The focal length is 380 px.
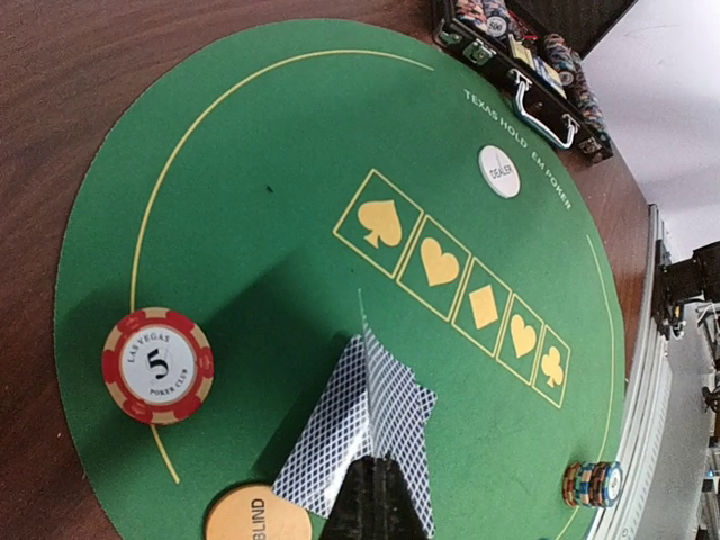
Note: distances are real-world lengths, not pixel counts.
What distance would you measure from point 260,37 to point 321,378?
0.214 meters

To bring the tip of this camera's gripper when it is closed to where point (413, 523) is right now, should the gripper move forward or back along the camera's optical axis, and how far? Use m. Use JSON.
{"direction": "back", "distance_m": 0.031}

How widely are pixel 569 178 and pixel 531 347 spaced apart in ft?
0.749

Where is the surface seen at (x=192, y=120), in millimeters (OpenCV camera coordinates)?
(-92, -84, 170)

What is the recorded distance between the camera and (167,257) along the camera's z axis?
0.492 ft

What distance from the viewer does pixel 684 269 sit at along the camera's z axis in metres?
0.447

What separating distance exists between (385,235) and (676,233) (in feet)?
2.457

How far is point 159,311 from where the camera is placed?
0.117 metres

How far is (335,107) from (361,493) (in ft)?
0.709

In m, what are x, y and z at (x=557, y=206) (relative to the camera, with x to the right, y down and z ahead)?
(0.185, -0.074, 0.340)

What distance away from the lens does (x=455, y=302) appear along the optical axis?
232 millimetres

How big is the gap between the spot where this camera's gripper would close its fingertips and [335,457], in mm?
64

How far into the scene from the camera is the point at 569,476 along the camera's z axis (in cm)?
25.0

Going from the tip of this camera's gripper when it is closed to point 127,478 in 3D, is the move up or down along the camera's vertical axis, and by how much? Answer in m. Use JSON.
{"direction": "down", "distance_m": 0.027}

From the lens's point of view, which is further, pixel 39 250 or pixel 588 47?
pixel 588 47

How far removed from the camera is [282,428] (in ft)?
0.519

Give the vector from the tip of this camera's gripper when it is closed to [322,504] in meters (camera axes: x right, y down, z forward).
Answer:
(-0.022, 0.046, 0.053)

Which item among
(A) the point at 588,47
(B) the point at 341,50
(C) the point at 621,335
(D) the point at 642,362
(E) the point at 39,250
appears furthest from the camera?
(A) the point at 588,47

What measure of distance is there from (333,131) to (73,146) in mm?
147

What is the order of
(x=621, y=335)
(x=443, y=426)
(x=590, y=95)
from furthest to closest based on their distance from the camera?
(x=590, y=95)
(x=621, y=335)
(x=443, y=426)

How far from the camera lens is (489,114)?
1.048 ft

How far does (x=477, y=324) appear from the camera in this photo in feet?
0.778

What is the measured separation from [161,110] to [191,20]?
8.2 cm

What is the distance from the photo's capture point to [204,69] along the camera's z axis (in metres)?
0.180

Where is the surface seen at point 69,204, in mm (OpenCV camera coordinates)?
(-136, -35, 131)

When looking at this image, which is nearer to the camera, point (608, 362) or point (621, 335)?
point (608, 362)
